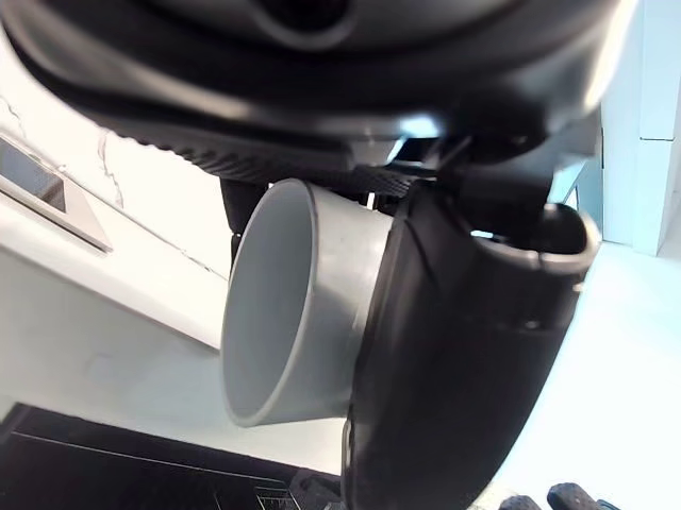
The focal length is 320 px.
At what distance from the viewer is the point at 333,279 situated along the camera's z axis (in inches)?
3.05

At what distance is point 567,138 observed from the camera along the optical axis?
53 mm

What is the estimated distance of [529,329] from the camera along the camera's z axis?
5.3 cm

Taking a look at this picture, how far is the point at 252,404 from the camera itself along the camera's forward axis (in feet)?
0.334

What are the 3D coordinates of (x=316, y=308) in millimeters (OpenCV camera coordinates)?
(-9, 10, 75)

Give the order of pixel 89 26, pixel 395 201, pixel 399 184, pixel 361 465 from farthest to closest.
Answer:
pixel 395 201 > pixel 399 184 > pixel 361 465 > pixel 89 26

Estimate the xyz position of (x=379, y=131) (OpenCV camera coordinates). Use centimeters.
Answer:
(0.4, -2.2, 5.3)

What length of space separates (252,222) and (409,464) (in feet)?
0.289

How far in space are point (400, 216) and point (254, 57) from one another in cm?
3.7

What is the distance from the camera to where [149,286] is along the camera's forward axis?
156 millimetres

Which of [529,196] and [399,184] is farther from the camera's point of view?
[399,184]

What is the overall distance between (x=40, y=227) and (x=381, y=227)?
0.439 feet

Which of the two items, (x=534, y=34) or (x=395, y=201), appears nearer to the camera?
(x=534, y=34)

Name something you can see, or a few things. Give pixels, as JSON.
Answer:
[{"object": "cup", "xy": [285, 309]}]

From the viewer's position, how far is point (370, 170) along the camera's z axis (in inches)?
3.34

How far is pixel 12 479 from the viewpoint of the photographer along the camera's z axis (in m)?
0.119

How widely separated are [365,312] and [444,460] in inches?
1.37

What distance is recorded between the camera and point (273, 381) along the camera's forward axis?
11.2cm
